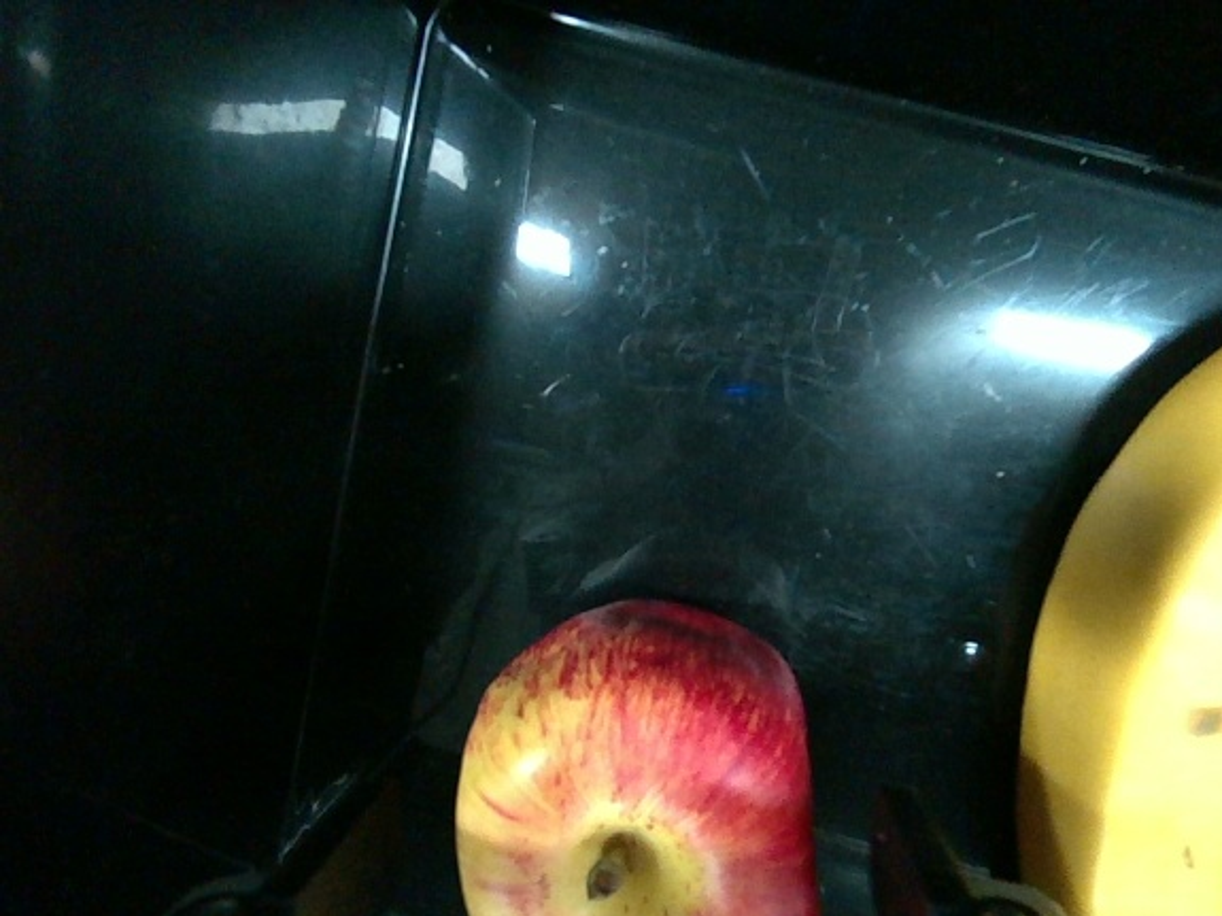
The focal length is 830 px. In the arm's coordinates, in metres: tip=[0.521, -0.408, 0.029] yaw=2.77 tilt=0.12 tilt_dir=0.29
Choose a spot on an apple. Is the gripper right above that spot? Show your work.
Apple: at (634, 808)
Spot straight below the gripper: (635, 830)
Error right in the image ≈ 0.005 m
Error up in the image ≈ 0.022 m
Image right, in the arm's axes = (cos(yaw), sin(yaw)) = (cos(2.77), sin(2.77)) = (-0.932, 0.363)
Image up, in the arm's axes = (-sin(yaw), cos(yaw)) = (-0.363, -0.932)
Move = error right × image right + error up × image up = 0.005 × (-0.932, 0.363) + 0.022 × (-0.363, -0.932) = (-0.013, -0.019) m
New position = tip + move = (0.521, -0.408) + (-0.013, -0.019) = (0.508, -0.427) m
Length of the move = √((-0.013)² + (-0.019)²) = 0.023 m
Lined up (within 0.02 m)? 0.023 ≥ 0.02, so no
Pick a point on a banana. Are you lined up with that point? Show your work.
Banana: at (1212, 543)
Spot straight below the gripper: (635, 830)
Error right in the image ≈ 0.100 m
Error up in the image ≈ 0.060 m
Image right, in the arm's axes = (cos(yaw), sin(yaw)) = (cos(2.77), sin(2.77)) = (-0.932, 0.363)
Image up, in the arm's axes = (-sin(yaw), cos(yaw)) = (-0.363, -0.932)
Move = error right × image right + error up × image up = 0.100 × (-0.932, 0.363) + 0.060 × (-0.363, -0.932) = (-0.115, -0.020) m
New position = tip + move = (0.521, -0.408) + (-0.115, -0.020) = (0.406, -0.428) m
Length of the move = √((-0.115)² + (-0.020)²) = 0.117 m
Lined up (within 0.02 m)? 0.117 ≥ 0.02, so no
